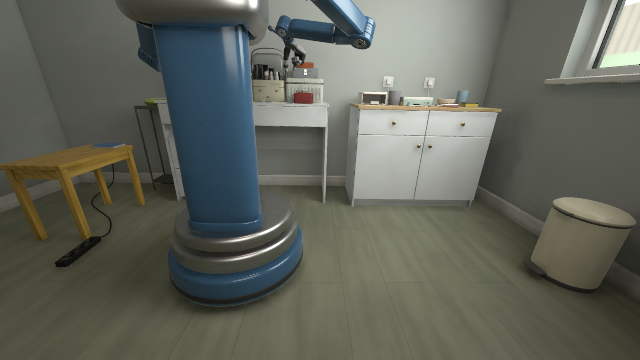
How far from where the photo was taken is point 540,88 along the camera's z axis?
148.5 centimetres

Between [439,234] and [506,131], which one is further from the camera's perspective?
[506,131]

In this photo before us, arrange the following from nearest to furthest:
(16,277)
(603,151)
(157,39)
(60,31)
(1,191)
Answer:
(157,39) < (16,277) < (603,151) < (1,191) < (60,31)

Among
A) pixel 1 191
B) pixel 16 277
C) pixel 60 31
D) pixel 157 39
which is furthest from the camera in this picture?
pixel 60 31

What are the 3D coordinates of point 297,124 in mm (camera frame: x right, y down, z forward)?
(-156, -385, 1613)

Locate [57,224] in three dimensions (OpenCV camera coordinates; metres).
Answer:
(-1.669, 0.283, 1.480)

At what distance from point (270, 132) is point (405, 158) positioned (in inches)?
44.10

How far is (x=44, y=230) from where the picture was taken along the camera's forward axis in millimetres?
1325

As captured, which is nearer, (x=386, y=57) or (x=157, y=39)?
(x=157, y=39)

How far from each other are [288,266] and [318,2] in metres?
1.121

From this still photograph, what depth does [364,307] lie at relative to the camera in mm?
955

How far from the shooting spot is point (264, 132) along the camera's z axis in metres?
2.001

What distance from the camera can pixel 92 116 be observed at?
6.434 ft

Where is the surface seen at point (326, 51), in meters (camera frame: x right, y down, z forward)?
(0.051, -1.009, 1.827)

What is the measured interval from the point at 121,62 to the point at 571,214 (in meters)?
2.966

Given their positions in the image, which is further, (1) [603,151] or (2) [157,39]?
(1) [603,151]

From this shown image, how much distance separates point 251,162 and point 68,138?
7.462 ft

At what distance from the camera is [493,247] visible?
4.455 feet

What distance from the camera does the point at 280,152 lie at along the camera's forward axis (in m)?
2.102

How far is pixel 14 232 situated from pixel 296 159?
72.38 inches

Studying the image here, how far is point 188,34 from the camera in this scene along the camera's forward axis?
690 mm

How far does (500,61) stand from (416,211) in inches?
52.81

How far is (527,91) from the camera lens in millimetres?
1575
